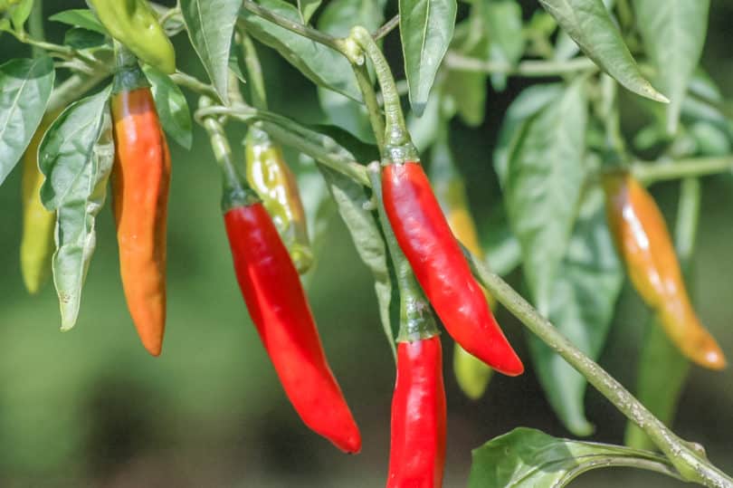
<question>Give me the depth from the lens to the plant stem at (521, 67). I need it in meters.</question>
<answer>0.548</answer>
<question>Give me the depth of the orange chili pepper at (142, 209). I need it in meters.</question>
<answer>0.369</answer>
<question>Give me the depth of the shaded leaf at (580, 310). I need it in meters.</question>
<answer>0.537</answer>
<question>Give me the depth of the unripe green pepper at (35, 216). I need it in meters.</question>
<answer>0.418</answer>
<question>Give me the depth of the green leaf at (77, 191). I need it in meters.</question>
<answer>0.361</answer>
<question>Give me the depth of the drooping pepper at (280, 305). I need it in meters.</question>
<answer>0.400</answer>
